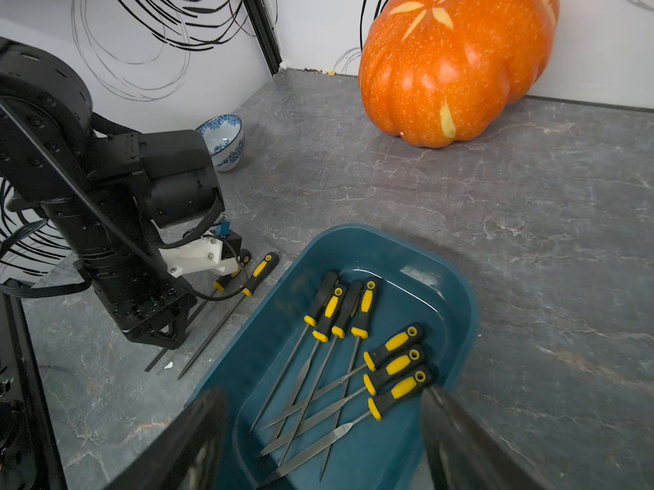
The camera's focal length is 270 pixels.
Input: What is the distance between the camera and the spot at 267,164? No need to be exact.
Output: 49 centimetres.
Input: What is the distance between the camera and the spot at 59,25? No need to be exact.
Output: 44 centimetres.
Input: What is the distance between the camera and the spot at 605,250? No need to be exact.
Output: 27 centimetres.
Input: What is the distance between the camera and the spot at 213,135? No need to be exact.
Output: 53 centimetres.
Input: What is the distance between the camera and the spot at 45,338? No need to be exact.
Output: 40 centimetres.
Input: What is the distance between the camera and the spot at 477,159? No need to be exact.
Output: 37 centimetres.
